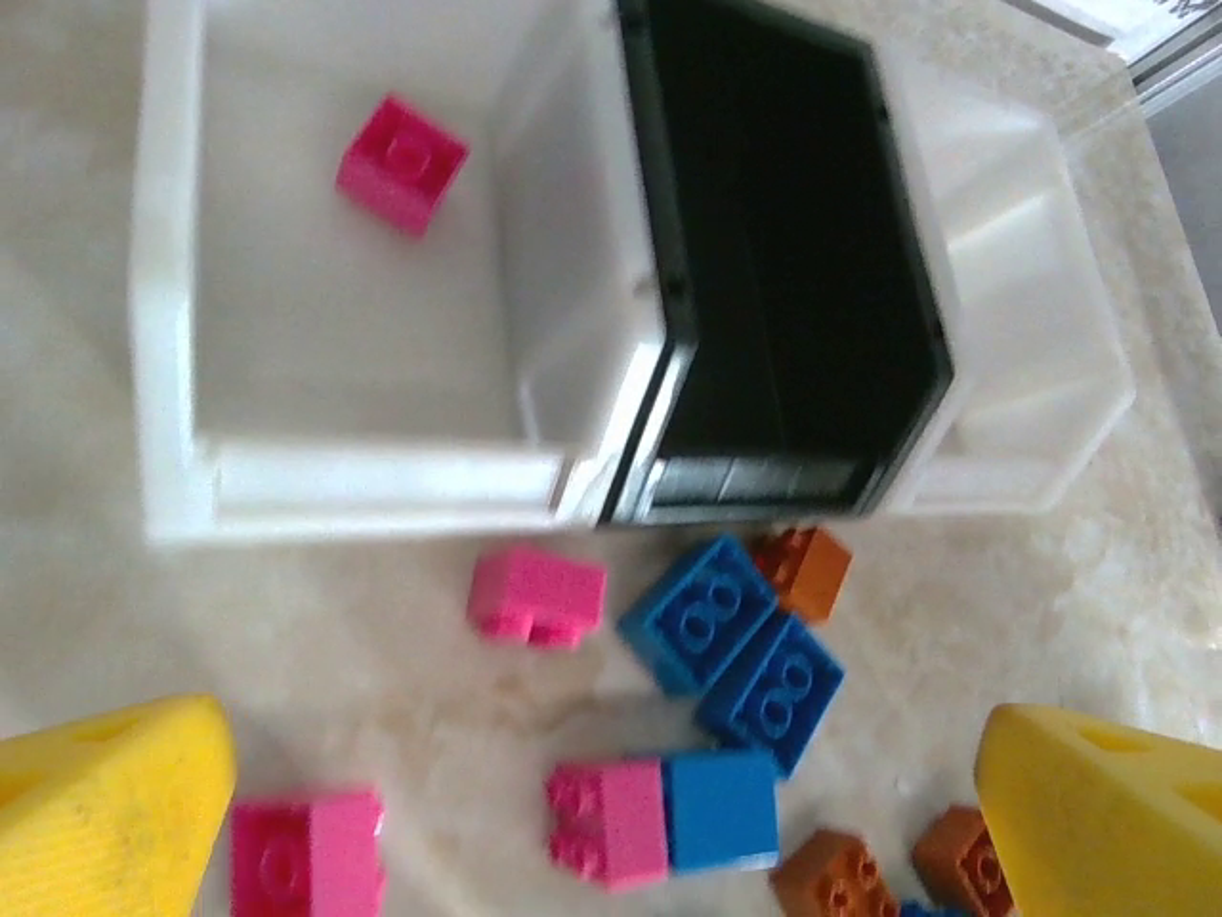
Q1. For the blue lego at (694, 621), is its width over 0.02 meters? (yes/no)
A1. Yes

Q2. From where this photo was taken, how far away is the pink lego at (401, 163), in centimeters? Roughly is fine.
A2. Somewhere near 24 centimeters.

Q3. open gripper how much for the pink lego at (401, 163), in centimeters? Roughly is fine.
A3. About 3 centimeters, judging by the image.

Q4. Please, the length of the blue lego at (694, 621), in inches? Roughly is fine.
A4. Around 2 inches, longest side.

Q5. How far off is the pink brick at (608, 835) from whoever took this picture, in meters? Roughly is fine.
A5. The depth is 0.21 meters.

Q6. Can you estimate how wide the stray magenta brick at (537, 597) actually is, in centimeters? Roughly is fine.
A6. The stray magenta brick at (537, 597): about 4 centimeters.

